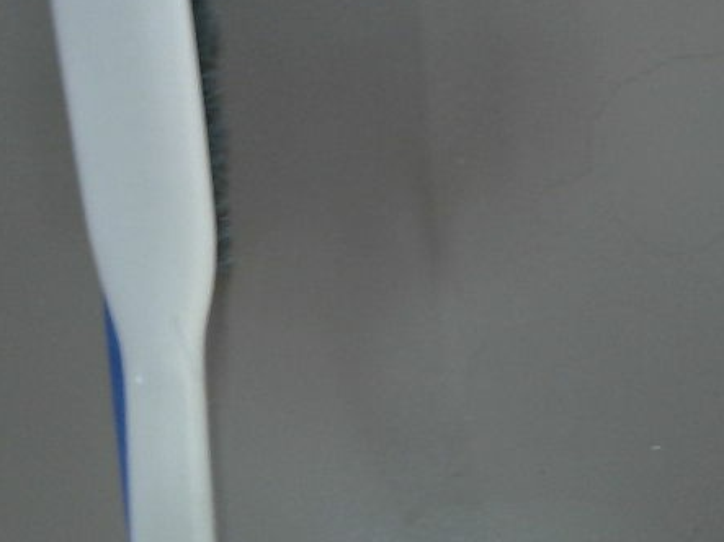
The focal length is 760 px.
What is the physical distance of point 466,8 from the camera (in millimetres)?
245

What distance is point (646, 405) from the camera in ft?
0.90

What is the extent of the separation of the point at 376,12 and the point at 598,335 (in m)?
0.14

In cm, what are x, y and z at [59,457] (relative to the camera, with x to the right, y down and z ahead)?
(-11.1, 6.9, 27.7)

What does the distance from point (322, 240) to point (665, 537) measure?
0.549 feet

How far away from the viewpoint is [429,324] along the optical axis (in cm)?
26.8

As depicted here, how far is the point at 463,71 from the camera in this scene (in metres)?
0.25

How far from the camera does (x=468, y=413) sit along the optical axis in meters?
0.28

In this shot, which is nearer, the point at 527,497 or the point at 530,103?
the point at 530,103

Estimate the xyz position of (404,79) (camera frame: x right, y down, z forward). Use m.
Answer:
(0.014, -0.064, 0.250)

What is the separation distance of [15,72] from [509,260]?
0.18 m

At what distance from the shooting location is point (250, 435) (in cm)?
27.6

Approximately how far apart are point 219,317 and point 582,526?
0.503 ft

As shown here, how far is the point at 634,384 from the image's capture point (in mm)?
273

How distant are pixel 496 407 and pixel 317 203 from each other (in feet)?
0.32

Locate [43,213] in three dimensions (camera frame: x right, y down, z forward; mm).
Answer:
(-110, -20, 258)

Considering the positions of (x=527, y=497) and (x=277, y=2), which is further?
(x=527, y=497)

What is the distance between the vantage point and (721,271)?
10.45 inches

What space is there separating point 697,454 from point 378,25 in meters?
0.19

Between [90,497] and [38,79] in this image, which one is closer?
[38,79]

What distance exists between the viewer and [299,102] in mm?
251
